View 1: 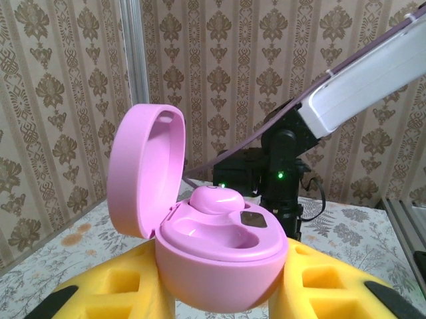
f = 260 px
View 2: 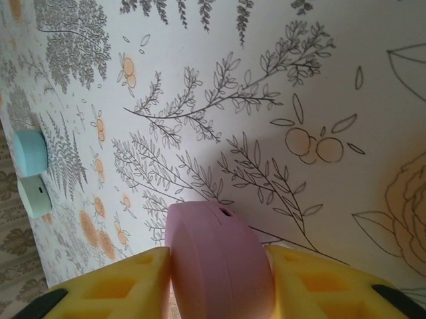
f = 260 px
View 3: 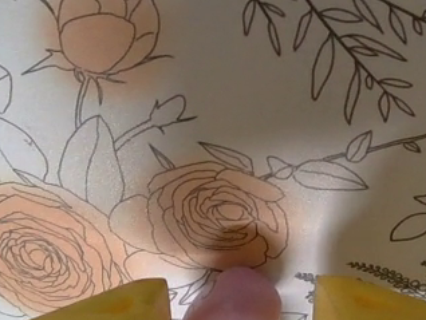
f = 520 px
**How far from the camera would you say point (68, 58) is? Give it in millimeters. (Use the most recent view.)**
83 millimetres

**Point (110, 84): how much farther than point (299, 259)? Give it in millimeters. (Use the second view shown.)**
84 millimetres

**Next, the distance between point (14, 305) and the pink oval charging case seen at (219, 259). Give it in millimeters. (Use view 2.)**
784 millimetres

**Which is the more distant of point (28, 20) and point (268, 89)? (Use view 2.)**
point (28, 20)

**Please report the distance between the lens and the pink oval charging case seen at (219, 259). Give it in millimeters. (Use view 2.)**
80 millimetres

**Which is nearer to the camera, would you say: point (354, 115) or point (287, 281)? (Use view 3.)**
point (354, 115)

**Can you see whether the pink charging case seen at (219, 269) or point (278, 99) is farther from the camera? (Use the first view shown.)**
point (278, 99)

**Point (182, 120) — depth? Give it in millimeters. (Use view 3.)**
85 millimetres

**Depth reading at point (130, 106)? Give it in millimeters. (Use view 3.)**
86 millimetres

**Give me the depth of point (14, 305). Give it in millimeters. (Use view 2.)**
613 millimetres

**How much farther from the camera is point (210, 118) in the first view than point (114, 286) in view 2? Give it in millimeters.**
705 millimetres

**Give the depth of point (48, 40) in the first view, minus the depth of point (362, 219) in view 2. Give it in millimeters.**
453 millimetres

